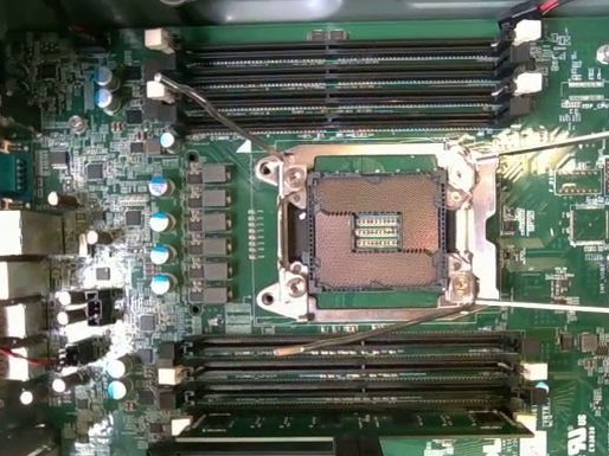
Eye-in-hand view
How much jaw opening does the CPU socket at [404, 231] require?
I'd put it at 8.6 centimeters.
